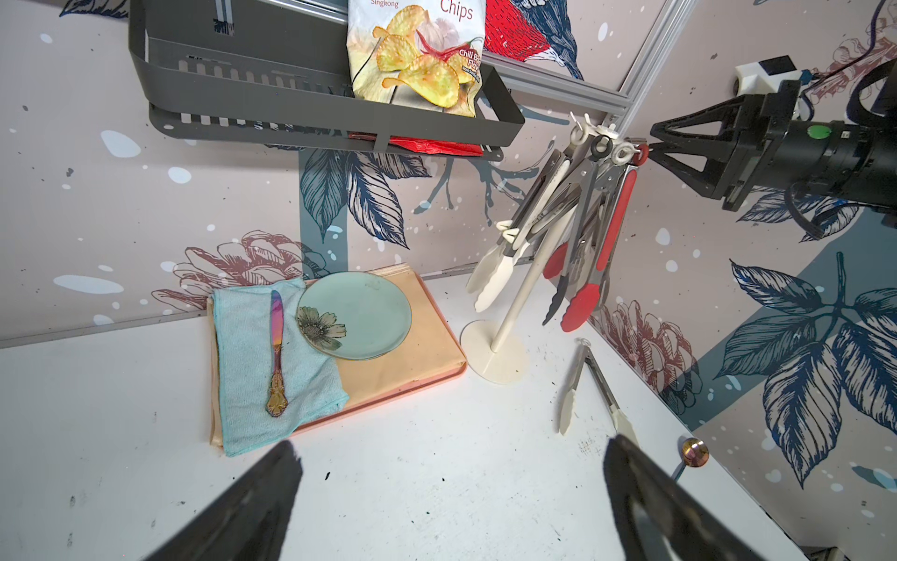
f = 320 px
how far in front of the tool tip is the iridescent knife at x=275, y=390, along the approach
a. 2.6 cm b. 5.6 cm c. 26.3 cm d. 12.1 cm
c

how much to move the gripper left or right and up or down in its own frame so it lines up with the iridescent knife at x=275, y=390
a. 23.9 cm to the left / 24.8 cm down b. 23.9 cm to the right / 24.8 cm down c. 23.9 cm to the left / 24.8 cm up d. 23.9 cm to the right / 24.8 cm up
a

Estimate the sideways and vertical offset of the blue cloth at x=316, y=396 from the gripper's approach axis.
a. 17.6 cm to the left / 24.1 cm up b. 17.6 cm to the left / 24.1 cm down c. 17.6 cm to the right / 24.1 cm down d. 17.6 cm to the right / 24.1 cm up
b

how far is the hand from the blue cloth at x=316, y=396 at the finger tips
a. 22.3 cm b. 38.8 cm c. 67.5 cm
b

